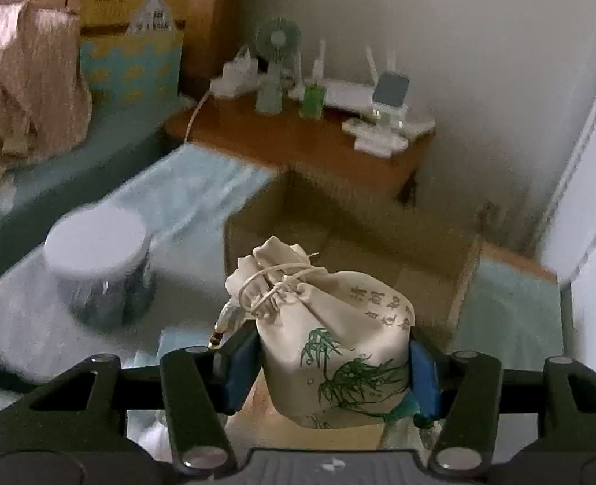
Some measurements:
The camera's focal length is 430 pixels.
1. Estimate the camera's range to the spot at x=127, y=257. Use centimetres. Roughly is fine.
34 centimeters
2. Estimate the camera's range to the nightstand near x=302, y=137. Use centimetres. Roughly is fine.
82 centimeters
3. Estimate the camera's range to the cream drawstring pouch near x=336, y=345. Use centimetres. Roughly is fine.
12 centimeters
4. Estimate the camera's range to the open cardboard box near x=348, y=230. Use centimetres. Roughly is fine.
48 centimeters
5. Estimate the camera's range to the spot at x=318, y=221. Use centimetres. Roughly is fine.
49 centimeters
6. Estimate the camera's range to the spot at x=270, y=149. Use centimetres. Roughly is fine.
77 centimeters
